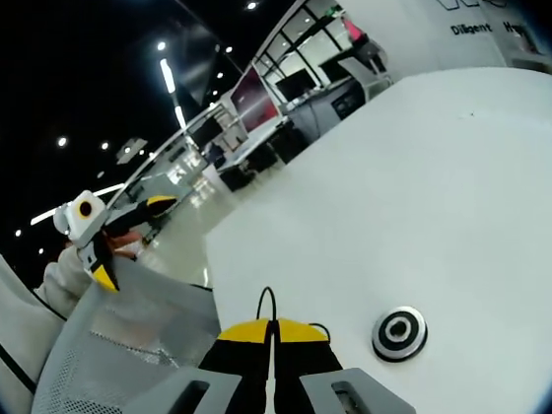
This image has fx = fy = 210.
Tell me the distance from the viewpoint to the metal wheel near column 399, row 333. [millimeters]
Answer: Close to 106 mm.
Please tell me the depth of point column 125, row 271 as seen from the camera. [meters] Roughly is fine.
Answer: Depth: 0.26 m.
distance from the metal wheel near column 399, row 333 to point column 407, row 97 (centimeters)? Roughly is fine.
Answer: 70 cm or so.
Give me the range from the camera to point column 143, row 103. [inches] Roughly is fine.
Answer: 110 in or so.
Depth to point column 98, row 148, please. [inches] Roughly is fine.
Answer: 109 in from the camera.
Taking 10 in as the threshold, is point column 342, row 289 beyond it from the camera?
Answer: no
